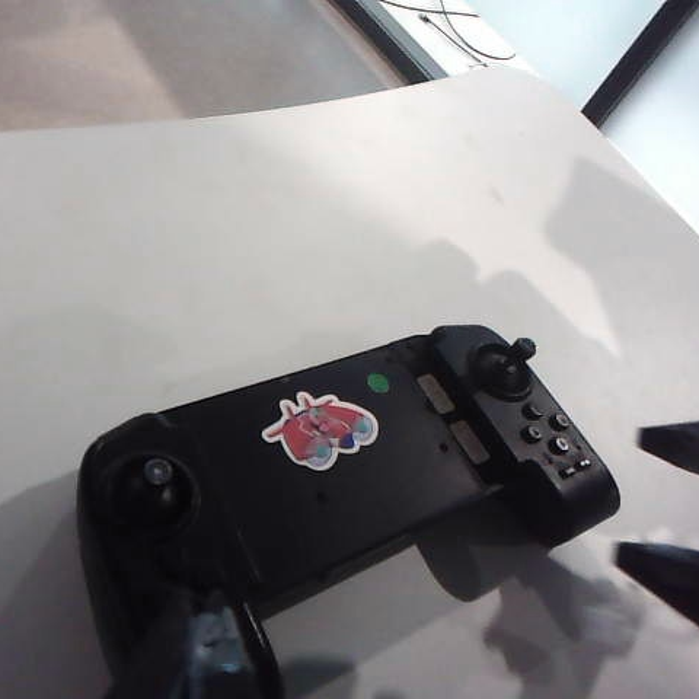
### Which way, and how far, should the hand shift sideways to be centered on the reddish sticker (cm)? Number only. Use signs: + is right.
+3

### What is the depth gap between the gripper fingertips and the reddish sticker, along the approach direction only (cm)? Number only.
16

